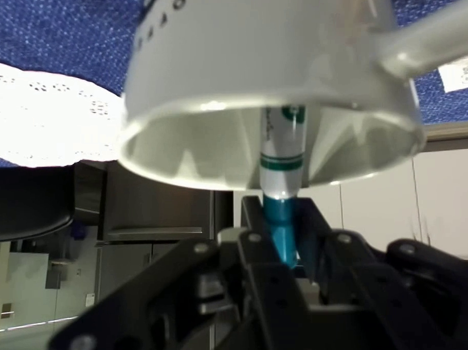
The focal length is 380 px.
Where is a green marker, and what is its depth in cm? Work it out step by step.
Location: (281, 187)
Endpoints: (260, 186), (300, 187)
Size in the image = sqrt((300 - 260)**2 + (187 - 186)**2) = 40 px
True size ~ 1.5 cm
Distance from the camera = focal length * true size / size in the image = 380 * 1.5 / 40 = 14.2 cm
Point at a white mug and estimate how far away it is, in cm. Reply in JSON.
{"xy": [235, 56], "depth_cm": 8.4}
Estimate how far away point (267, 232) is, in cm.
13.2
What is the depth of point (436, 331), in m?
0.077
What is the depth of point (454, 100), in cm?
27.6
